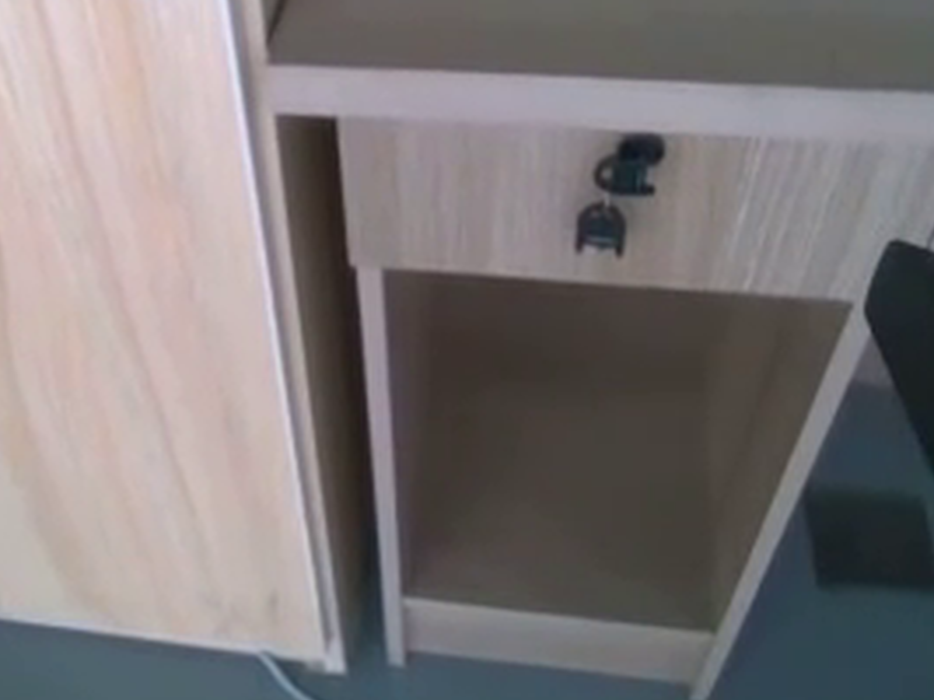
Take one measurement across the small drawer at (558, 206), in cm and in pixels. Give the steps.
Actual size ≈ 27.0 cm
Edges: (348, 196), (931, 226)
Size in pixels = √((931 - 348)² + (226 - 196)²) = 584 px
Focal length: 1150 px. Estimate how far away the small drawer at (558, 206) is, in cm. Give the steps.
Depth = focal length · actual size / size in pixels = 1150 · 27.0 / 584 = 53.2 cm
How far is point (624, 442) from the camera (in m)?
0.993
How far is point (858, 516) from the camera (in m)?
1.062
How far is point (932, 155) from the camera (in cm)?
50.1
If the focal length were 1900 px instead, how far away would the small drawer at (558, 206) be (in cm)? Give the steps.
Depth = focal length · actual size / size in pixels = 1900 · 27.0 / 584 = 87.8 cm
